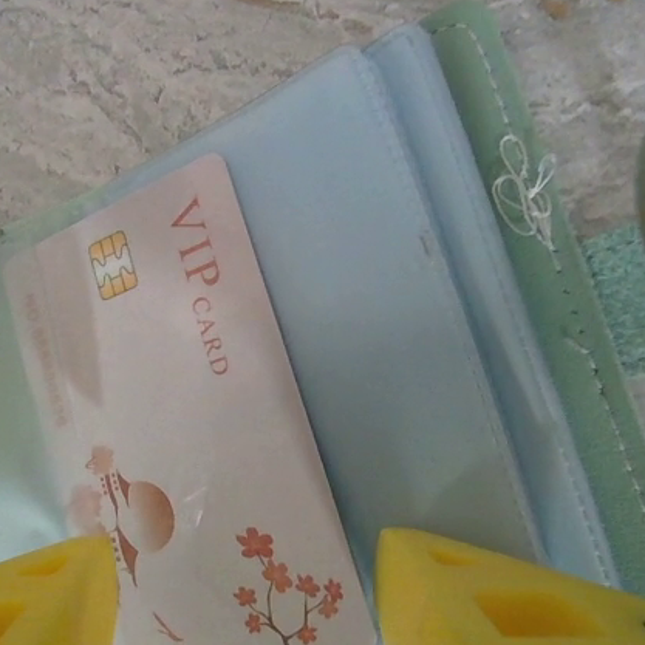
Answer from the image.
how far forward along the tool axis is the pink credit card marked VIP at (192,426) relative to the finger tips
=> around 0.022 m
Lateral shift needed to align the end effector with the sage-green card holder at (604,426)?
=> 0.051 m to the right
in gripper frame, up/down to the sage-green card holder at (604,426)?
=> 0.023 m up
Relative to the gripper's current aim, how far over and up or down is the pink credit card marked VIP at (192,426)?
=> 0.010 m to the left, 0.011 m up
